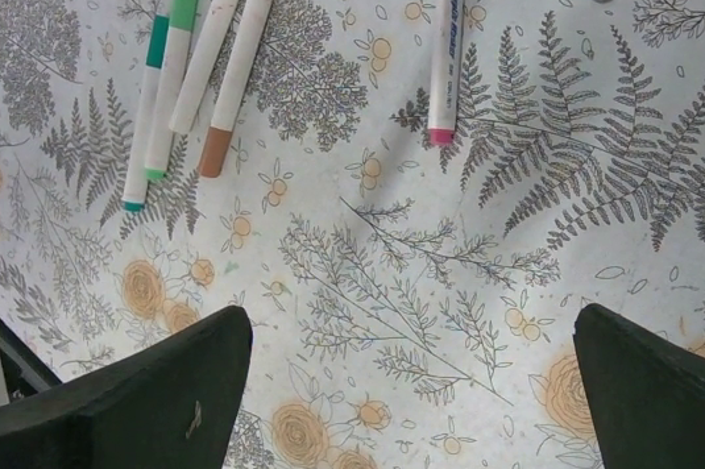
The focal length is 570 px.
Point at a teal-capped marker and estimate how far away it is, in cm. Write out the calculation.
Location: (136, 185)
Edges: (132, 211), (158, 15)
Apparent span = √((158 − 132)² + (211 − 15)²) = 198 px
Physical span ≈ 12.1 cm
Distance from the camera = focal length × physical span / apparent span = 570 × 12.1 / 198 = 34.8 cm
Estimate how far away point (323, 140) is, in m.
0.309
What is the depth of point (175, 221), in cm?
36.1
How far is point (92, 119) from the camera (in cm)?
38.4
